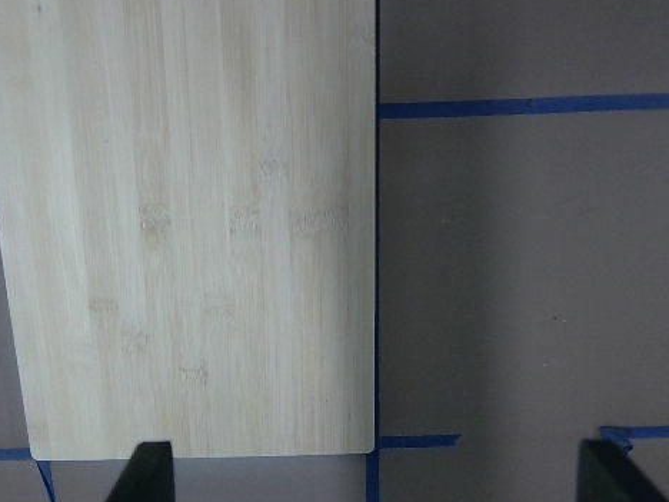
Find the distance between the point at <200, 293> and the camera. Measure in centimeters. About 43.5 centimeters from the camera.
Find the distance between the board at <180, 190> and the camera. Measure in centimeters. About 41.5 centimeters from the camera.
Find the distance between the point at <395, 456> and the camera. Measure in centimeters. About 49.0 centimeters from the camera.
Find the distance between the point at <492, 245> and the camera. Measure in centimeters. About 44.5 centimeters from the camera.
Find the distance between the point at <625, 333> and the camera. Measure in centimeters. About 46.7 centimeters from the camera.
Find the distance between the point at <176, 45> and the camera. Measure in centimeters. About 39.0 centimeters from the camera.
